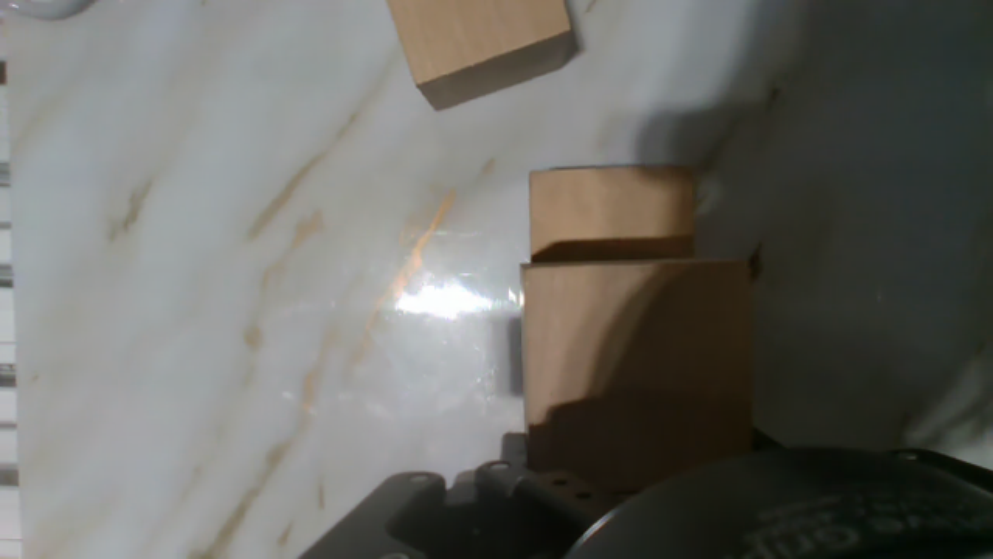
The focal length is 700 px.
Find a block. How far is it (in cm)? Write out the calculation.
Location: (612, 211)
Edges: (531, 216), (693, 211)
Apparent span = √((693 − 531)² + (216 − 211)²) = 162 px
True span ≈ 5.5 cm
Distance = focal length × true span / apparent span = 700 × 5.5 / 162 = 23.8 cm
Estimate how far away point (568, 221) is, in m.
0.243
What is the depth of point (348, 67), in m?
0.303
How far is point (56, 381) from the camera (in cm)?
31.5
